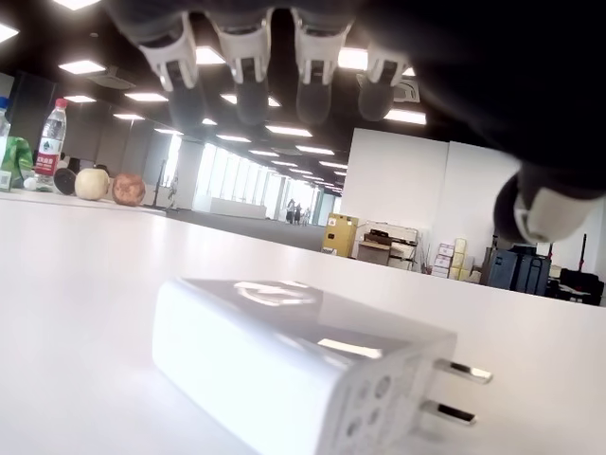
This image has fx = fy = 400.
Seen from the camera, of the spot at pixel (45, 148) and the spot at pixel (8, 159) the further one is the spot at pixel (45, 148).
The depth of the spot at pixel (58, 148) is 766 mm.
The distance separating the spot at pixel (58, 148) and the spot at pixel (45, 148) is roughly 34 mm.
